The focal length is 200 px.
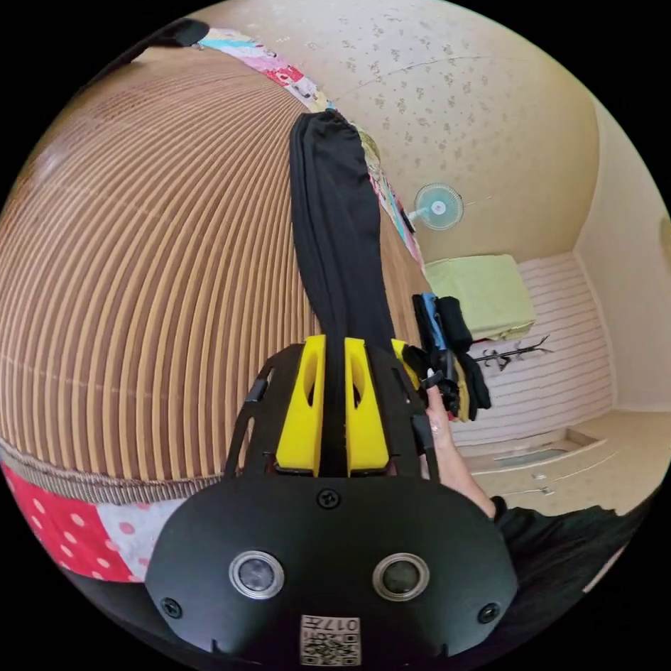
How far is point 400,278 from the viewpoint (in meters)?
0.603

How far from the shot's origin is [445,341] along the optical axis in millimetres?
631

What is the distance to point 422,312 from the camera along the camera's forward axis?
649 millimetres

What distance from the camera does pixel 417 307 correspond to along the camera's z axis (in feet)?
2.184
